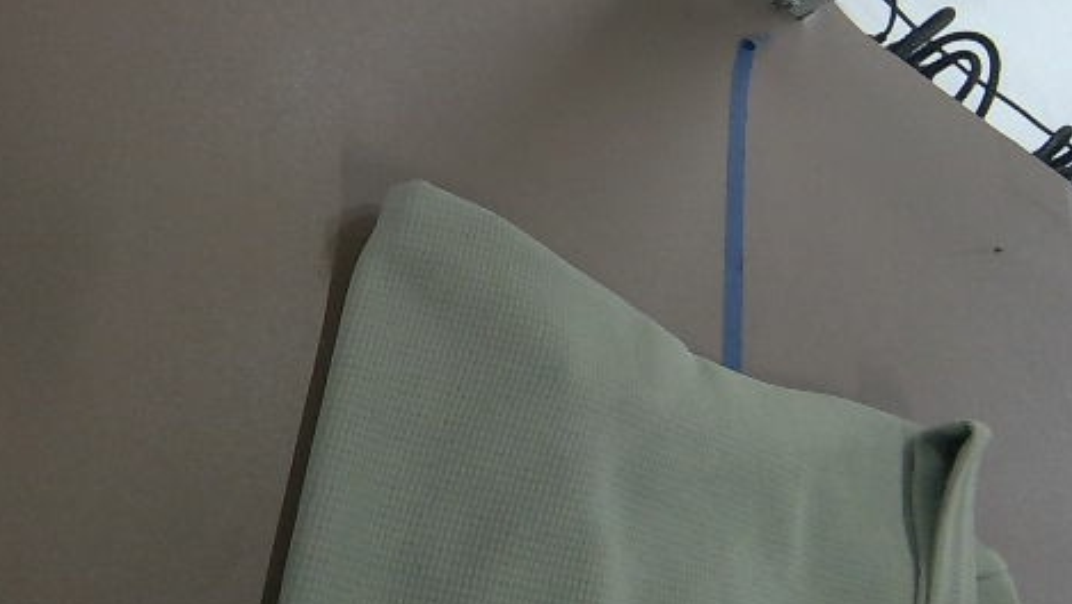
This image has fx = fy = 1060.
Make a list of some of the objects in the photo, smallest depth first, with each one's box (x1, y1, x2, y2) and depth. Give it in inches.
1. blue tape strip: [722, 39, 759, 371], 16.6 in
2. black cable: [887, 7, 955, 62], 23.6 in

